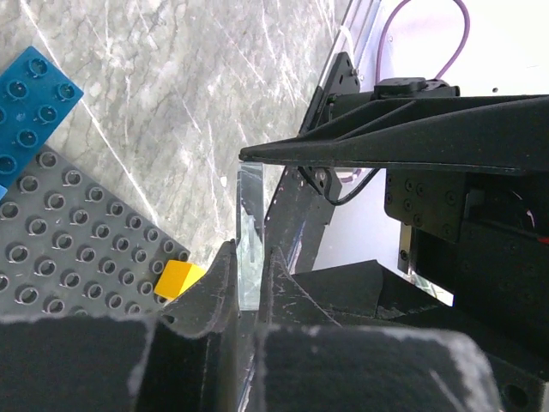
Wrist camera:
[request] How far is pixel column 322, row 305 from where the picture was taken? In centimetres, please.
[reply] 15.9 cm
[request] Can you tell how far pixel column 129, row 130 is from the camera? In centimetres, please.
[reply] 25.9 cm
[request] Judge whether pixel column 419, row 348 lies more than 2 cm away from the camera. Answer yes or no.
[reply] Yes
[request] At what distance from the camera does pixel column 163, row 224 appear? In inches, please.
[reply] 11.2 in
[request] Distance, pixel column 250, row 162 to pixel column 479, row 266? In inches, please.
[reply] 4.0 in
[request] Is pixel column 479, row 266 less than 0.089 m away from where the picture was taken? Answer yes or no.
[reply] No
